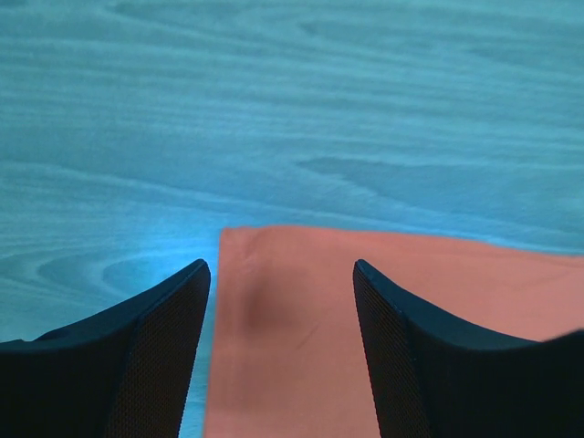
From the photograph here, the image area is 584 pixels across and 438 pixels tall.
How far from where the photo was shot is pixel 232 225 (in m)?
0.21

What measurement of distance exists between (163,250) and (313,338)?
0.324ft

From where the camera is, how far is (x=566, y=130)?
232mm

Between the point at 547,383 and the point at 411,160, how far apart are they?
0.20m

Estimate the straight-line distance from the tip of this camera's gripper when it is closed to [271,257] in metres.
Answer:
0.06

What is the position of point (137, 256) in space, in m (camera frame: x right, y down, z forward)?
(-0.090, 0.019, 0.203)

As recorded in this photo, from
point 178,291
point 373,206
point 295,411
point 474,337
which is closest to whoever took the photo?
point 474,337

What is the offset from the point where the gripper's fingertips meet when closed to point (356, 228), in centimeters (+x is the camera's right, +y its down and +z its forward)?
(4.3, -1.6, 6.4)

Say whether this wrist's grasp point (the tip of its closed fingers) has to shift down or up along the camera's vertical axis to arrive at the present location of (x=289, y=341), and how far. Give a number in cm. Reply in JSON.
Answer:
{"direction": "down", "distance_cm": 4.8}

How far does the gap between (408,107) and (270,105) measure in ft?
0.29

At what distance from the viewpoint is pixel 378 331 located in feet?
0.35

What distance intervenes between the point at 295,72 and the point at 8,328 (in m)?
0.22

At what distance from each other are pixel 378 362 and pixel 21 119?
0.783 ft

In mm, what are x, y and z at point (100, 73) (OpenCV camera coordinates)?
(-120, -93, 218)

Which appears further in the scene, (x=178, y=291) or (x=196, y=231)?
(x=196, y=231)

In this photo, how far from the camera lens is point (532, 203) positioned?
222 millimetres

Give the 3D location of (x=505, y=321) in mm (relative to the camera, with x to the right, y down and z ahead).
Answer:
(125, 58, 209)

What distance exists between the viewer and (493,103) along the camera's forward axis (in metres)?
0.23

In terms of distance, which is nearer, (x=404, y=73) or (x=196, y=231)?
(x=196, y=231)

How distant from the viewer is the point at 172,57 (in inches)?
8.78

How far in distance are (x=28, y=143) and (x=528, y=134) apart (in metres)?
0.31

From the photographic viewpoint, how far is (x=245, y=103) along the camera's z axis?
221mm

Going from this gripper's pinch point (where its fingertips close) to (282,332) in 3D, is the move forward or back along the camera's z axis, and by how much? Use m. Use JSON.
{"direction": "forward", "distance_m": 0.052}

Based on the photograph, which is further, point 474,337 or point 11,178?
point 11,178

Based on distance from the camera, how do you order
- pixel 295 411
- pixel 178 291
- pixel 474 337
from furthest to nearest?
pixel 295 411, pixel 178 291, pixel 474 337

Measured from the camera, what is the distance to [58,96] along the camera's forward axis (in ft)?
0.70

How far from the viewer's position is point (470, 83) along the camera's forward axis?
23.3 cm
